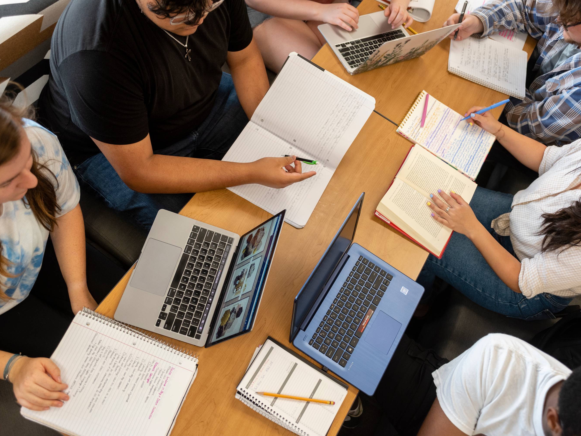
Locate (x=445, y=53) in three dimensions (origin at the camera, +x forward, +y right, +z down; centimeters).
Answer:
(158, 64, -67)

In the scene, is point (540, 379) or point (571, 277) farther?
point (571, 277)

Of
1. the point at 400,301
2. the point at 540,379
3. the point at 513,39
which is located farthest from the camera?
the point at 513,39

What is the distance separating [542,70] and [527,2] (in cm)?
30

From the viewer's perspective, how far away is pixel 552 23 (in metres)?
1.59

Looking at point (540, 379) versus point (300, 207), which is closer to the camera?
point (540, 379)

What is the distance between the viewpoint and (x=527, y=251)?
1.33m

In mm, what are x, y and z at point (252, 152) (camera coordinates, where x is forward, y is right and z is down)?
(1242, -121, -209)

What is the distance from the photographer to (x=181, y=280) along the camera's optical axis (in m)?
1.02

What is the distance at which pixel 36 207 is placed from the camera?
102 centimetres

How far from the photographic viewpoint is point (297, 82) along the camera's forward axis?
50.6 inches

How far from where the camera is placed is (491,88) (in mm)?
1533

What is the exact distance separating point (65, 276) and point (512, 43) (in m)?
1.94

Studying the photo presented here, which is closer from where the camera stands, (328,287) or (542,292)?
(328,287)

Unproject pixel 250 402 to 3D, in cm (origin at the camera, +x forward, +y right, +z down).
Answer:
(94, -10, 44)

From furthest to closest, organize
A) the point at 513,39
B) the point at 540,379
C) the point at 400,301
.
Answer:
the point at 513,39 > the point at 400,301 > the point at 540,379

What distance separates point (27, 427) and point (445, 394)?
3.89 feet

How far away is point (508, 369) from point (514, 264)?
457mm

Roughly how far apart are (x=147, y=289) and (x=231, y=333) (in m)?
0.27

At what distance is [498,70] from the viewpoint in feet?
5.16

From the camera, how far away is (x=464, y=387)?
3.23 feet

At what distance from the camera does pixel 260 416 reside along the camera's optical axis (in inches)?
37.5

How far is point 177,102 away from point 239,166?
11.6 inches
